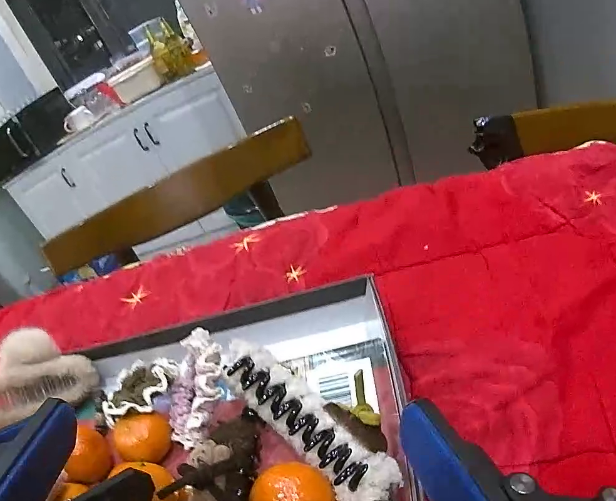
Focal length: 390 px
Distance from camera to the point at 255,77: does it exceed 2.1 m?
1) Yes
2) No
2

